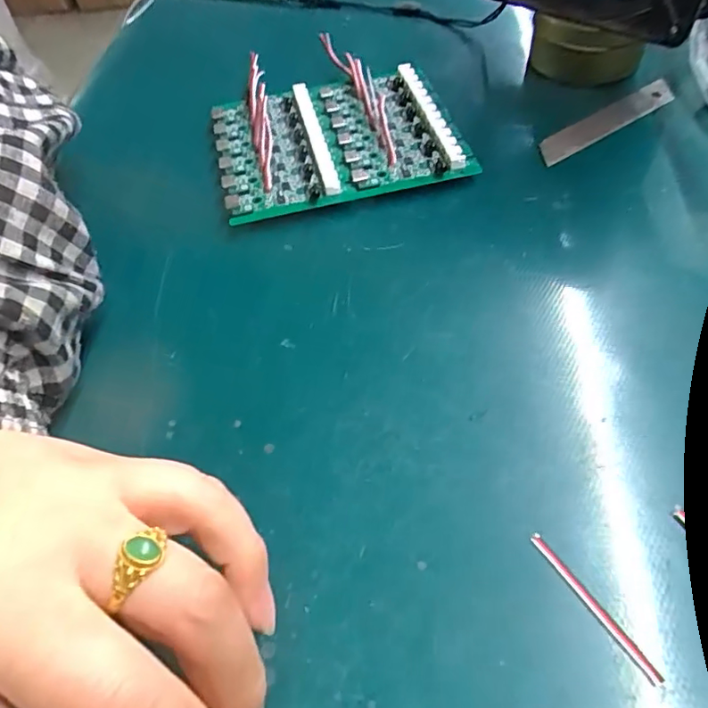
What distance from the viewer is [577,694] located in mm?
147

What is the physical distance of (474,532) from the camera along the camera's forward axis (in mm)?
175

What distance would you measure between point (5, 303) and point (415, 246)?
16.2 centimetres

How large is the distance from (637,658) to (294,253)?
198 mm

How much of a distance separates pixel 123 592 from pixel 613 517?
14.5 centimetres

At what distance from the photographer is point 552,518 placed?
0.571ft

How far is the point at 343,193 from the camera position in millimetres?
262

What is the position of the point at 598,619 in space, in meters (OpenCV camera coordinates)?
(0.071, 0.077, 0.156)

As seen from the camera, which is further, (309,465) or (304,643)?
(309,465)

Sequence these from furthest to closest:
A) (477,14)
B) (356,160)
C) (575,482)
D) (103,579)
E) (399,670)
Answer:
1. (477,14)
2. (356,160)
3. (575,482)
4. (399,670)
5. (103,579)

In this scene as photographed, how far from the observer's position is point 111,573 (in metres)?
0.118

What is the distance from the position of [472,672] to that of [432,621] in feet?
0.055

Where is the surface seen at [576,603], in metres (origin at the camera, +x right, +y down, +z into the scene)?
(0.066, 0.074, 0.159)

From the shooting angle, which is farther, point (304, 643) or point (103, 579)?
point (304, 643)

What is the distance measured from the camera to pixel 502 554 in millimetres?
170

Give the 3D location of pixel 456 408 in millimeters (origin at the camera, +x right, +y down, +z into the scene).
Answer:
(38, 20, 201)

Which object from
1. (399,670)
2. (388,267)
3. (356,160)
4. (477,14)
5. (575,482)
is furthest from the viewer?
(477,14)

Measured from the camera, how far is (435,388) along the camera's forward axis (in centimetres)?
20.8

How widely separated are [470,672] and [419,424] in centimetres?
8.0

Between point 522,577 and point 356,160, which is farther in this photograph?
point 356,160

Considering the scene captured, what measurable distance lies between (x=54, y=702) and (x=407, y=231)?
0.693 feet

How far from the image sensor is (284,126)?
0.299 metres

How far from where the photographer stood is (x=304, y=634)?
162 millimetres
